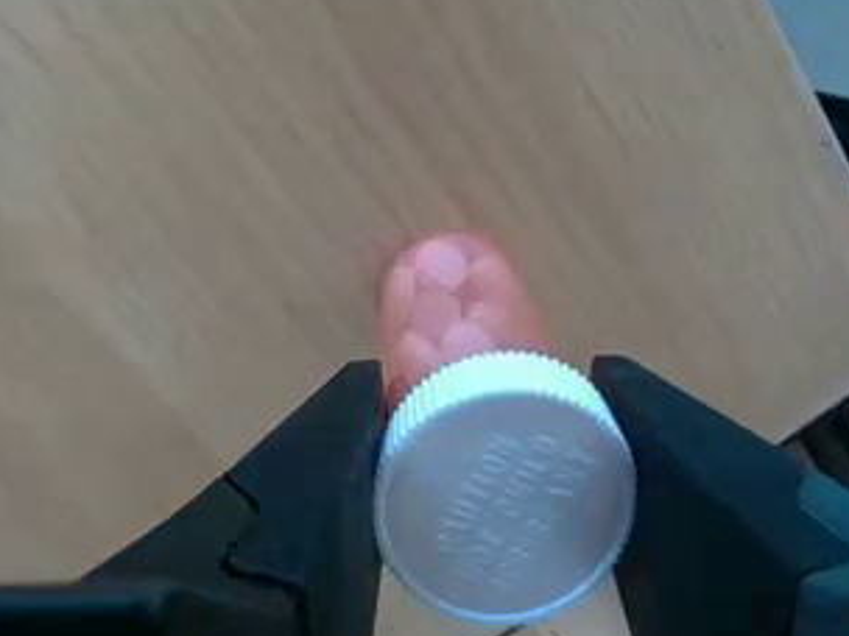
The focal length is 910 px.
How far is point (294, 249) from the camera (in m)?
0.141
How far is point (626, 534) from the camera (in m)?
0.089
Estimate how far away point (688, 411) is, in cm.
8.9
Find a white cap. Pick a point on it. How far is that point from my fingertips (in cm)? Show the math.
Where the fingertips would meet: at (499, 393), depth ≈ 10.9 cm
White cap: at (509, 467), depth ≈ 8.6 cm
Forward = object depth − fingertip depth = 8.6 − 10.9 = -2.3 cm
Right of the fingertips ≈ -0.1 cm
Down from the fingertips ≈ 0.3 cm
Distance = √(forward² + right² + down²) = √((-2.3)² + (-0.1)² + 0.3²) = 2.3 cm
